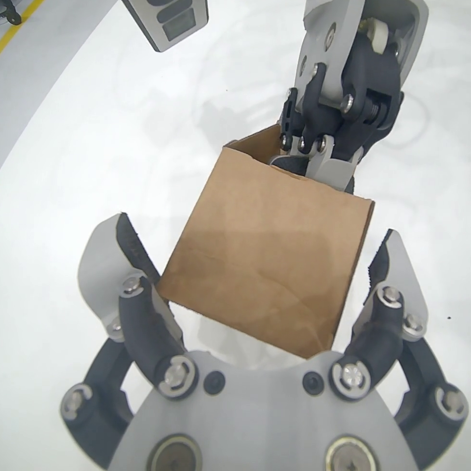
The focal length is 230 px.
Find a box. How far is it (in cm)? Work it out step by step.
Position in the image: (264, 258)
Opposite edges: (197, 201), (353, 271)
Size in the image = sqrt((353 - 197)^2 + (271 - 201)^2) = 171 px
Physical size: about 7.7 cm
Depth = focal length * physical size / size in the image = 230 * 7.7 / 171 = 10.4 cm
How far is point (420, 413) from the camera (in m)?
0.061
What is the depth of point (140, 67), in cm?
23.1
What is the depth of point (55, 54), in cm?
106.2
